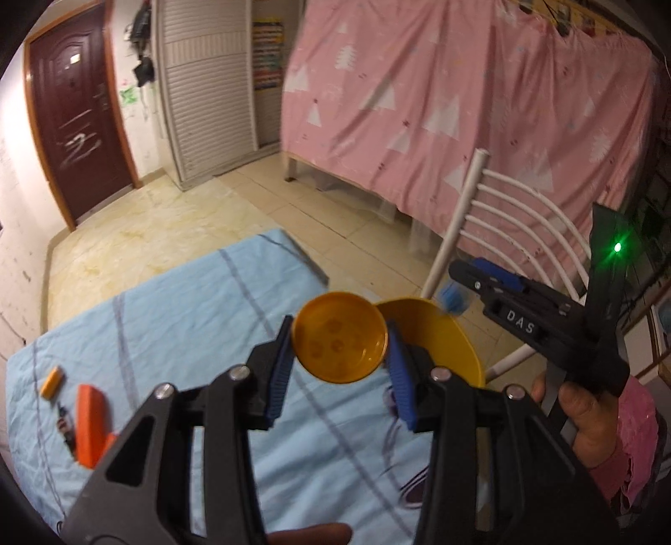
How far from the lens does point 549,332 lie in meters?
0.113

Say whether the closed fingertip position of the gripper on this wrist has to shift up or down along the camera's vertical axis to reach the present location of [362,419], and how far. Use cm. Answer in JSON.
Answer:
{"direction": "down", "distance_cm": 9.3}

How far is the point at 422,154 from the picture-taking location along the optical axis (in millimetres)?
1138

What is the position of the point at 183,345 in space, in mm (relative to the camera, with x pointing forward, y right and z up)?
(219, -159, -82)

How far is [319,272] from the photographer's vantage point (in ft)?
1.027

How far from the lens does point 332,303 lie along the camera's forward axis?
0.106 meters

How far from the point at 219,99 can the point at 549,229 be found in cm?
216.2

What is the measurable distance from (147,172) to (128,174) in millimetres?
205

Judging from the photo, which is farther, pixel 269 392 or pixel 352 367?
pixel 352 367

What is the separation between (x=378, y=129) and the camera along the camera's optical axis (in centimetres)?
122.4

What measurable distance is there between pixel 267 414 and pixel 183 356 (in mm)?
206

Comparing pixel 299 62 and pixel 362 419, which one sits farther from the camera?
pixel 299 62

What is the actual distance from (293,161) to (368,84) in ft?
2.858

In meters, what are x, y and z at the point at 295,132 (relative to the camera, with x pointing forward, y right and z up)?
(1.559, -0.296, 0.891)

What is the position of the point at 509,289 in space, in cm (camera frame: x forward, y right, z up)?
(15.4, 12.0, -1.7)

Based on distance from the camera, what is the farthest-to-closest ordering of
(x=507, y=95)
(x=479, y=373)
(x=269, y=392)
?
(x=507, y=95)
(x=479, y=373)
(x=269, y=392)

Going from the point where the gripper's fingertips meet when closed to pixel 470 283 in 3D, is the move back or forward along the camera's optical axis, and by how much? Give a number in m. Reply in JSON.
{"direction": "forward", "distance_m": 0.065}

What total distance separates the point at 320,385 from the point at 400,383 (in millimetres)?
147

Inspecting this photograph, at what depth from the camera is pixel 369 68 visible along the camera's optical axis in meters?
1.073

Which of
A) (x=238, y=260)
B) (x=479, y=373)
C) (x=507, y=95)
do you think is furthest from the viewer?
(x=507, y=95)

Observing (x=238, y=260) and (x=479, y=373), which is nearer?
(x=238, y=260)

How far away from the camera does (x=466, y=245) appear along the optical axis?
3.869 feet

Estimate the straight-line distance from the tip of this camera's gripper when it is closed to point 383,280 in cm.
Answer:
119.3

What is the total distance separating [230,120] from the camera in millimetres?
1752

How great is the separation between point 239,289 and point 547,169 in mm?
1278

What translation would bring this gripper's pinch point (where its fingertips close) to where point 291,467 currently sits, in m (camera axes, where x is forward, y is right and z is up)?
(0.022, -0.037, -0.122)

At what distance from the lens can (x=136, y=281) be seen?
1.160 m
